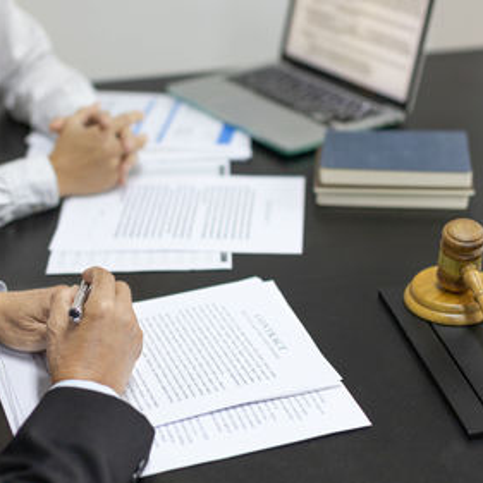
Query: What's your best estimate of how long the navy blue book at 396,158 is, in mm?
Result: about 174 millimetres
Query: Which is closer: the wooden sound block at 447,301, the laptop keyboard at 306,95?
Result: the wooden sound block
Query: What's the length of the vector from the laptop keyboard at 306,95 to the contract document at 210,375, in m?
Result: about 0.675 metres
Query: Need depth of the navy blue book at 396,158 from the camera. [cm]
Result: about 145.9 centimetres
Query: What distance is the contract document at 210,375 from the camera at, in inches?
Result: about 45.5 inches
